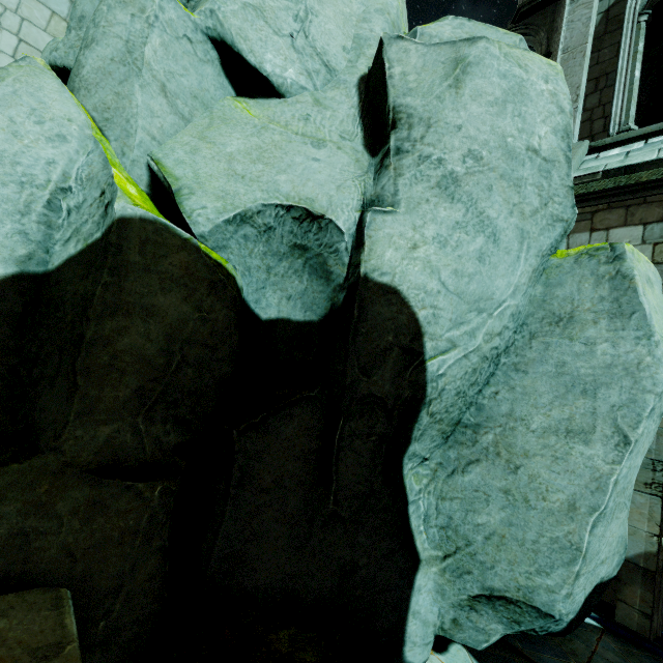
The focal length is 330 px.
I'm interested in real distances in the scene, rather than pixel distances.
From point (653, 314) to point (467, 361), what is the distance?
153 cm

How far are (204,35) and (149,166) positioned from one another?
4.37ft

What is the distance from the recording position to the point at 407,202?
278cm

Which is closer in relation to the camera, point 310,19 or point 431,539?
point 431,539

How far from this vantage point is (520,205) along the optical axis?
2.92 meters

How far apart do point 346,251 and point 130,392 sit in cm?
192

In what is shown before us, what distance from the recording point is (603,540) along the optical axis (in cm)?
261

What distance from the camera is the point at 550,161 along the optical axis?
9.68ft

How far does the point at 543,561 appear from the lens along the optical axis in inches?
102

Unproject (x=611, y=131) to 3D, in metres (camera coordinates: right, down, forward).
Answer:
(5.21, -3.73, 6.17)

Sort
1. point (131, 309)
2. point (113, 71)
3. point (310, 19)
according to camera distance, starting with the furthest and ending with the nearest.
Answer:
point (310, 19), point (113, 71), point (131, 309)

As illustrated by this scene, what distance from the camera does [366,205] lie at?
293 cm

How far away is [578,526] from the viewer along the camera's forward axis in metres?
2.55

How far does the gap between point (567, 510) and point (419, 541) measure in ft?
3.97

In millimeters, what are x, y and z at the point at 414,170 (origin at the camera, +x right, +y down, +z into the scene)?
(711, -1374, 2828)

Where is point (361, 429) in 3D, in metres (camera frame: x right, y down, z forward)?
(0.24, 0.78, 2.64)

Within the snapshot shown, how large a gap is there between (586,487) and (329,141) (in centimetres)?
367

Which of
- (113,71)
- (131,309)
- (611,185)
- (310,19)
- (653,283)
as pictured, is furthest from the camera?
(611,185)

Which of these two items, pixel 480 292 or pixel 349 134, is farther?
pixel 349 134

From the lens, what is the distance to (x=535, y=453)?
277 cm

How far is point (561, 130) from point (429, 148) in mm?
1248

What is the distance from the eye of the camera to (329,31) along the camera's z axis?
3.52 metres

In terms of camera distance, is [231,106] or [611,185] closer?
[231,106]
